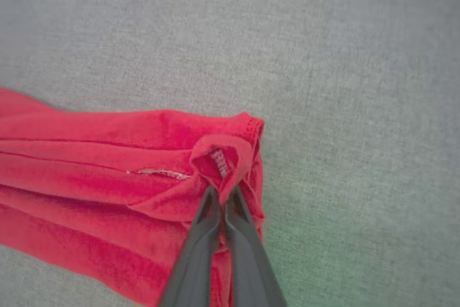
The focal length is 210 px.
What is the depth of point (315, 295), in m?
0.113
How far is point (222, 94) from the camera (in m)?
0.143
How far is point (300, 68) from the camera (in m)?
0.143
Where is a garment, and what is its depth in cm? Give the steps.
Pixel: (73, 170)
Edge pixels: (86, 275), (108, 113)
Size in pixels = √((108 - 86)² + (275 - 113)²) = 163 px
True size ≈ 10.4 cm
Depth = focal length × true size / size in pixels = 210 × 10.4 / 163 = 13.4 cm
